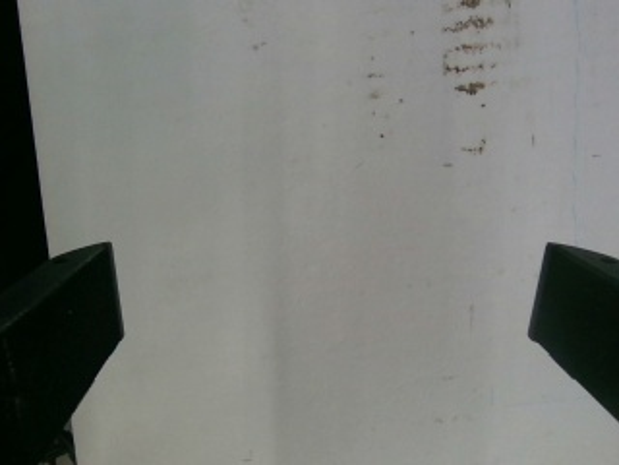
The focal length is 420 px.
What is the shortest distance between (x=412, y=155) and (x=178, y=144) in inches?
5.07

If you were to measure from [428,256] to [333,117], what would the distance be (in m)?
0.10

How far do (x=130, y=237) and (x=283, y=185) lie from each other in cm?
8.9

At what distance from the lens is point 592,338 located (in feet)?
0.27

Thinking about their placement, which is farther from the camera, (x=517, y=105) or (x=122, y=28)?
(x=517, y=105)

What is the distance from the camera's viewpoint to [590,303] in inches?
3.29

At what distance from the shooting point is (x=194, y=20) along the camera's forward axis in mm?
216

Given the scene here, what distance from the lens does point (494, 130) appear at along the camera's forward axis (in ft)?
0.79

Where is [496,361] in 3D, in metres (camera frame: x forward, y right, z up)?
(0.259, 0.112, -0.077)

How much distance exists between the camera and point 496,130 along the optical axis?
242mm

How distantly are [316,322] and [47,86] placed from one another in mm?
194

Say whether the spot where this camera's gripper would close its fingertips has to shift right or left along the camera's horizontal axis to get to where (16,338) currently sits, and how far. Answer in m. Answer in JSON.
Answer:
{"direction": "left", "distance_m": 0.047}

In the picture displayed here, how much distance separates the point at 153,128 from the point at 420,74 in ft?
0.48

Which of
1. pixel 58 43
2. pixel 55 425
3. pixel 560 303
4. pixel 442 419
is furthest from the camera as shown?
pixel 442 419

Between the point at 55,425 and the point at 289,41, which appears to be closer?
the point at 55,425

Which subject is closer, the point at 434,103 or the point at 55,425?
the point at 55,425

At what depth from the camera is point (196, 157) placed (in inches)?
8.85

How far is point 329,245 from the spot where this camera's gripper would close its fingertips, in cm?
12.6

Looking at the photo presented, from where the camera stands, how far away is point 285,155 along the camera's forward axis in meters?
0.23

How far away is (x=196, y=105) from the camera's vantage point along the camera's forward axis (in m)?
0.22

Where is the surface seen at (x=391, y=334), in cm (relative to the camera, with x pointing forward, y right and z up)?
(24.9, 4.8, -5.9)

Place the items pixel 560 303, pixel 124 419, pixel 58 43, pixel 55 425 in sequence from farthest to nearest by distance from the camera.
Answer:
pixel 124 419 → pixel 58 43 → pixel 560 303 → pixel 55 425

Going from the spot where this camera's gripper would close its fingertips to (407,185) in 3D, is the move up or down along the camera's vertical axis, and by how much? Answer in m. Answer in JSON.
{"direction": "up", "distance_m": 0.033}

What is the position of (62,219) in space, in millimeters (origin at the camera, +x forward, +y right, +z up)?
(221, -134, 7)

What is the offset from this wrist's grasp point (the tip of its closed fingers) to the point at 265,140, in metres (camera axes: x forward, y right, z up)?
(0.115, -0.026, 0.056)

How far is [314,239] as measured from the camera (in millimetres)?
237

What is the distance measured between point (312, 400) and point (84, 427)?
0.13 meters
